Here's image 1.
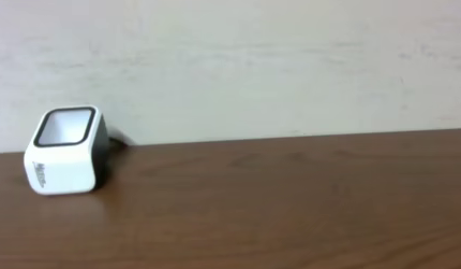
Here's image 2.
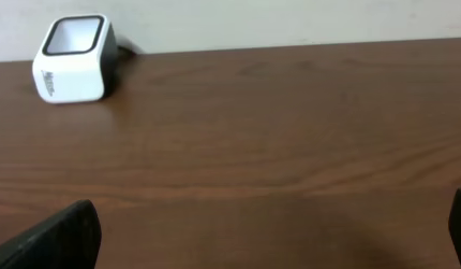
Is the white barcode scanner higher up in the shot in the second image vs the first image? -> yes
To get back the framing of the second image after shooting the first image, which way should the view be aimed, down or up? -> down
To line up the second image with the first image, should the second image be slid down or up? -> down
